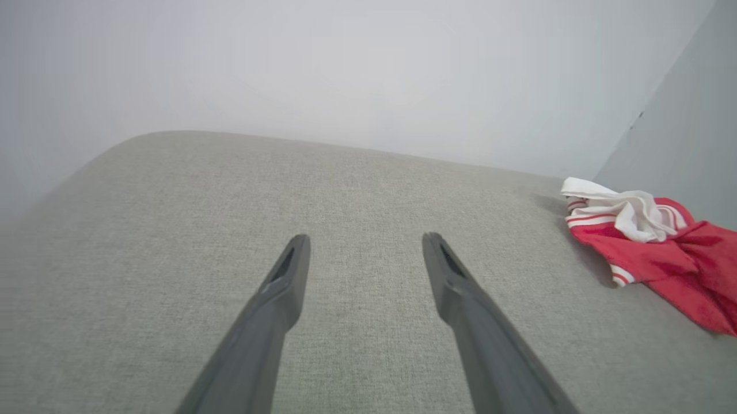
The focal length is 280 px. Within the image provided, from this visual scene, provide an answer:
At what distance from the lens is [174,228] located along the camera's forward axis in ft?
0.85

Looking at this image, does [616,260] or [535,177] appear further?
[535,177]

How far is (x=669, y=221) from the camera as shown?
0.31 meters

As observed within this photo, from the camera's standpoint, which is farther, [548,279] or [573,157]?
[573,157]

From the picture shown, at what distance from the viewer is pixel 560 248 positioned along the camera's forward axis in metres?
0.32

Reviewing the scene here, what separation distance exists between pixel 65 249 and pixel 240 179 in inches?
6.49

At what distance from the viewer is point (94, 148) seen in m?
0.61

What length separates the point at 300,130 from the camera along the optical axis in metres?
0.62

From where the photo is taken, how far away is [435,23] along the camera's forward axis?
520 mm

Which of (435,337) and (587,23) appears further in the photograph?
(587,23)

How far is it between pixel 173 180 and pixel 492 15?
1.945 feet

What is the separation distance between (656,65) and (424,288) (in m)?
0.76

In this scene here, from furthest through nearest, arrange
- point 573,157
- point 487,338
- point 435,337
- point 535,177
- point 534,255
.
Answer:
point 573,157 → point 535,177 → point 534,255 → point 435,337 → point 487,338

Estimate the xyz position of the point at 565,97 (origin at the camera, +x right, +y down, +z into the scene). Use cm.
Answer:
(43.7, -22.6, 61.0)

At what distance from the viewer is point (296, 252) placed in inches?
3.68

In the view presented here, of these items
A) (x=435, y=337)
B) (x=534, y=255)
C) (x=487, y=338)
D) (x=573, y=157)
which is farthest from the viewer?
(x=573, y=157)

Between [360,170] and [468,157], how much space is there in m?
0.39

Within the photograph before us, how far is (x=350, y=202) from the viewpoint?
0.33 metres

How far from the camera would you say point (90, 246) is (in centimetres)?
23.6

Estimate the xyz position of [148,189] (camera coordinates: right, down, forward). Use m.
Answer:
(-0.239, -0.012, 0.306)

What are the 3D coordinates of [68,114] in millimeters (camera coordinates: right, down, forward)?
(-627, -180, 566)

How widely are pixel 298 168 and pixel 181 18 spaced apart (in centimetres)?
38.9

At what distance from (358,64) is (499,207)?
379 mm
